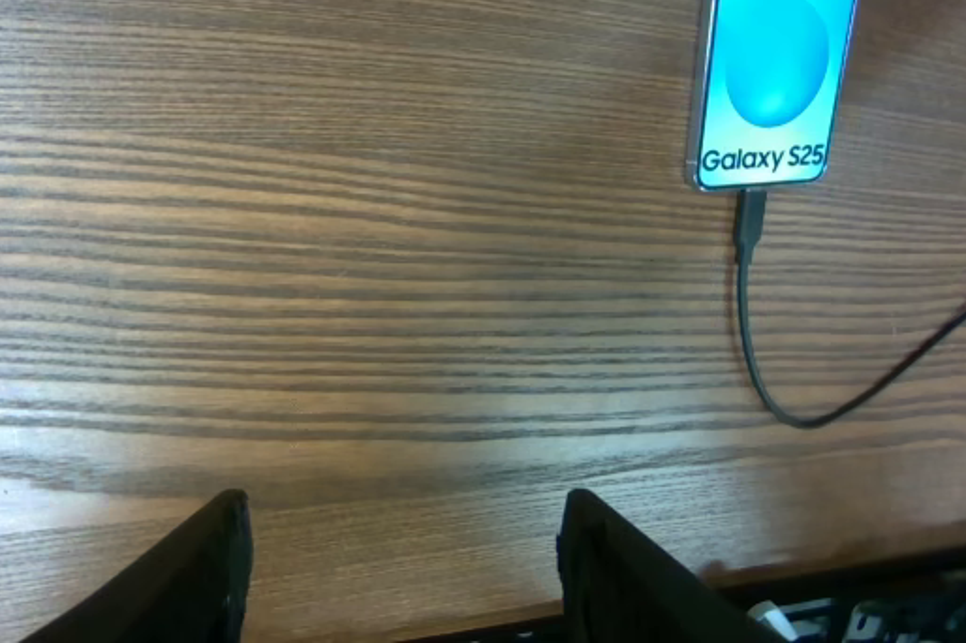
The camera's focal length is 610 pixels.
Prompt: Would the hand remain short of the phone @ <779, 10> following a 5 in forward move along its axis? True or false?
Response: true

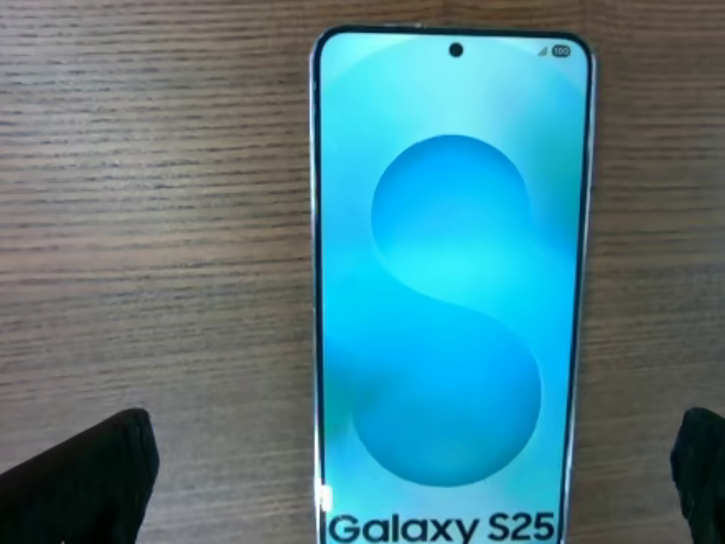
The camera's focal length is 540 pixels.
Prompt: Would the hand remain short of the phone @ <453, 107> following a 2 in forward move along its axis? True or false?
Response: true

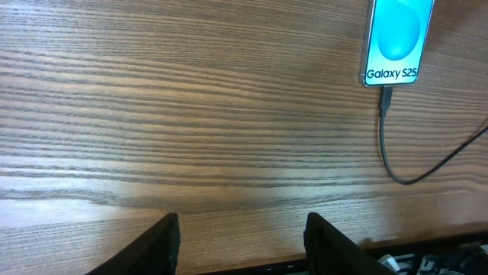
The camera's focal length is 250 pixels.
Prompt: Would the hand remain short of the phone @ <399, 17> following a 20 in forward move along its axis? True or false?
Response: false

